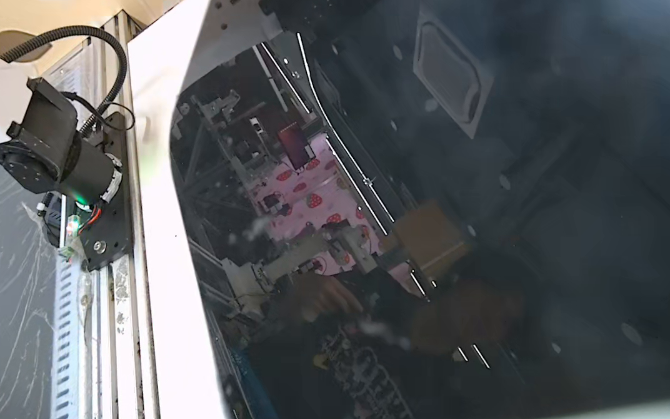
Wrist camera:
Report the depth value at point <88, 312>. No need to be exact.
41 cm
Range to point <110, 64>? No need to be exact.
57 cm
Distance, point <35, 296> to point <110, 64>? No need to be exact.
32 cm
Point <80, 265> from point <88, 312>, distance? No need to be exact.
5 cm
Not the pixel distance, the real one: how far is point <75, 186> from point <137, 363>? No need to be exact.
19 cm
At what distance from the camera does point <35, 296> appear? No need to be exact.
45 cm
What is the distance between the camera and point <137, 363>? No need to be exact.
37 cm
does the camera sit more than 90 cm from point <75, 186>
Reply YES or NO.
NO
